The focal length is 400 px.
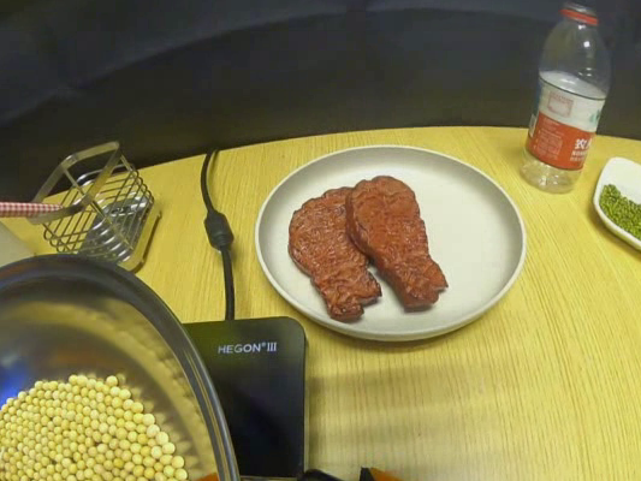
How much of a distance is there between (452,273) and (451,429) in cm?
12.9

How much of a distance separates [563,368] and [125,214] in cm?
40.8

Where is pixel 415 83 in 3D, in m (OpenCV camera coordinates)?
(0.107, -0.206, 0.399)

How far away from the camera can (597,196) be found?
0.299 metres

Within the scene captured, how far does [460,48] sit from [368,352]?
0.368 meters

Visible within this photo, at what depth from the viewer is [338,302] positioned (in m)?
0.254

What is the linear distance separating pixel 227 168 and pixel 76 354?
0.305 m

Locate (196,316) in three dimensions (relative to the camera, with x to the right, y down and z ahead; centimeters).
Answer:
(-9.6, 6.5, 28.2)

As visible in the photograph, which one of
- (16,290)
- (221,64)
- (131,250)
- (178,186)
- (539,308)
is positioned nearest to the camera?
(16,290)

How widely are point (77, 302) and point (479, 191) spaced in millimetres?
313

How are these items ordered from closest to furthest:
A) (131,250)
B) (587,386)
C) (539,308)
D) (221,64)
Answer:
(587,386) < (539,308) < (131,250) < (221,64)

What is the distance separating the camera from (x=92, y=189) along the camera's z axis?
0.894ft

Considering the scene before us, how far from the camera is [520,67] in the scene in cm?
36.6

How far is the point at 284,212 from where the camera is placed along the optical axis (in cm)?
32.8

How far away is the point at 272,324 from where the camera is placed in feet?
0.664

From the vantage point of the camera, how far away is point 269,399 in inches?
6.69

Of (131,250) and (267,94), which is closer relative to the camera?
(131,250)

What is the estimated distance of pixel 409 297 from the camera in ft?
0.820

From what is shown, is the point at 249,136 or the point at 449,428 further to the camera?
the point at 249,136

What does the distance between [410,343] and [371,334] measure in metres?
0.034

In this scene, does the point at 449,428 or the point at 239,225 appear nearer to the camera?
the point at 449,428

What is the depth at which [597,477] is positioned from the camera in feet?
0.489

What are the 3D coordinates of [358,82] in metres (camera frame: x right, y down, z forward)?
(0.045, -0.203, 0.401)
